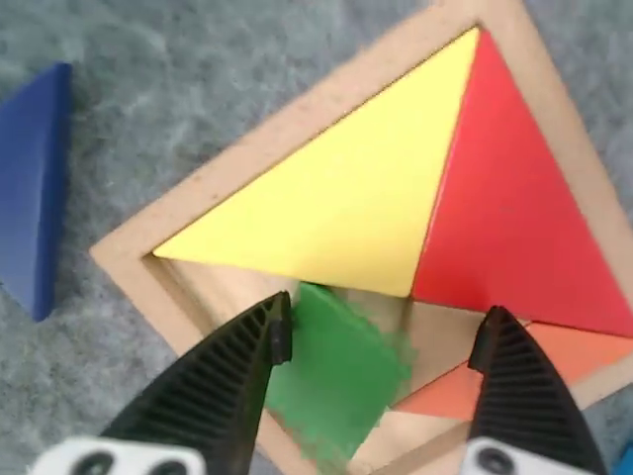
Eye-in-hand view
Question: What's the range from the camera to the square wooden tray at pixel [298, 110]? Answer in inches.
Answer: Around 5 in

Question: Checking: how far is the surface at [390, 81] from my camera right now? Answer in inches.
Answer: Around 5 in

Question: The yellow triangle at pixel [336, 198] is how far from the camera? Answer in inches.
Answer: Around 5 in

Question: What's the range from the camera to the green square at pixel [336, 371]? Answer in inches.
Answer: Around 5 in

